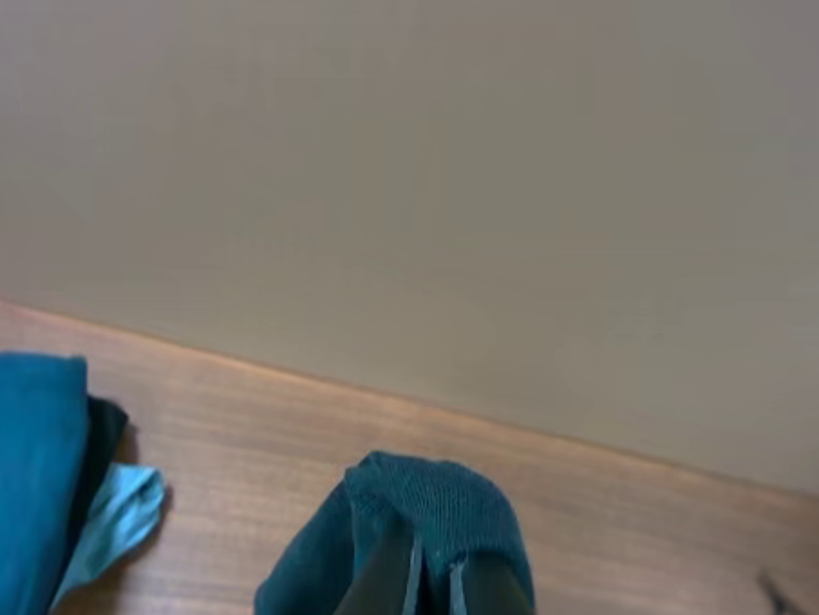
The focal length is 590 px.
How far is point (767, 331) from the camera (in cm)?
53.0
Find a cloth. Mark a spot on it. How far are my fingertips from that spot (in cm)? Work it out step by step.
Where the fingertips would meet: at (434, 533), depth: about 9.5 cm
Cloth: at (129, 498), depth: about 46.1 cm
Forward = object depth - fingertip depth = 46.1 - 9.5 = 36.6 cm
Right of the fingertips: about -24.5 cm
Down from the fingertips: about 10.3 cm
Straight-line distance = sqrt(forward^2 + right^2 + down^2) = sqrt(36.6^2 + (-24.5)^2 + 10.3^2) = 45.2 cm
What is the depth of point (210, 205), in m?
0.49
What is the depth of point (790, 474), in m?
0.69
